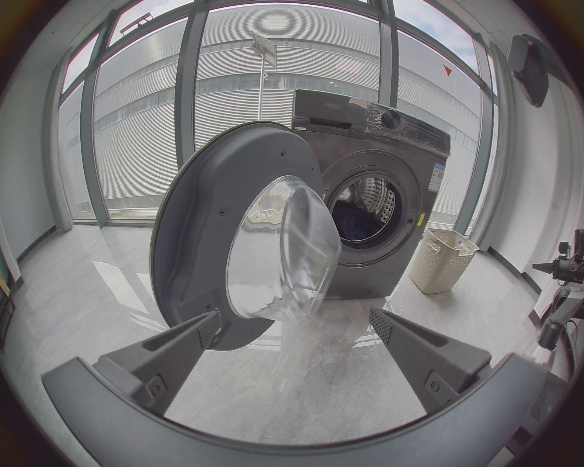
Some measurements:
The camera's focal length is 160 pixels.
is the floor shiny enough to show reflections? yes, it is.
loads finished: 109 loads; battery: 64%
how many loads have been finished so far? 109 loads have been finished.
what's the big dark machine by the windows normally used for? it's used for washing clothes.
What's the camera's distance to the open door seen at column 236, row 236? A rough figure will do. 186 mm
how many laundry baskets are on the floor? there's one basket on the floor.
